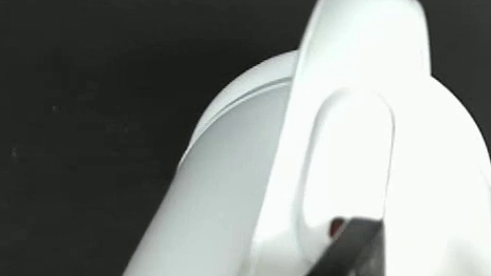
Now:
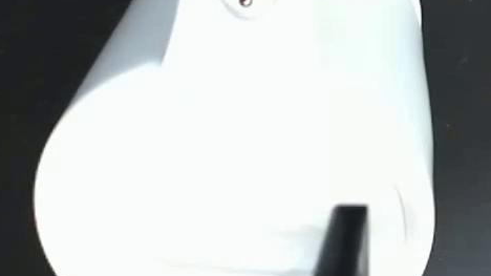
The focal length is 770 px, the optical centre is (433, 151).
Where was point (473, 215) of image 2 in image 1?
out of view
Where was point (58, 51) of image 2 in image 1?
[92, 237]
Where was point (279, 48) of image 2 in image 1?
out of view
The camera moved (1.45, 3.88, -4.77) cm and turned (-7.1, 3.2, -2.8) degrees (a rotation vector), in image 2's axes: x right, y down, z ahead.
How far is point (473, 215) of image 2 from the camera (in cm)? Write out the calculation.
Match in image 1: out of view, so can't triangulate
Depth by eye: about 47.4 cm
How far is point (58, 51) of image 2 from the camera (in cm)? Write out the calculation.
Match in image 1: (92, 237)
Lens distortion: small
With the camera's turn undone = (92, 237) rotated by (7.1, -3.2, 2.8) degrees = (39, 124)
Parallax in y = 124 - 51 = 73 px
Pixels from centre = 124 - 151 = -27 px
Depth = (focal length * move down - pixels from centre * move ahead) / parallax = (770 * 3.88 - (-27) * (-4.77)) / 73 = (2987.6 - 128.79) / 73 = 2858.81 / 73 = 39.2 cm
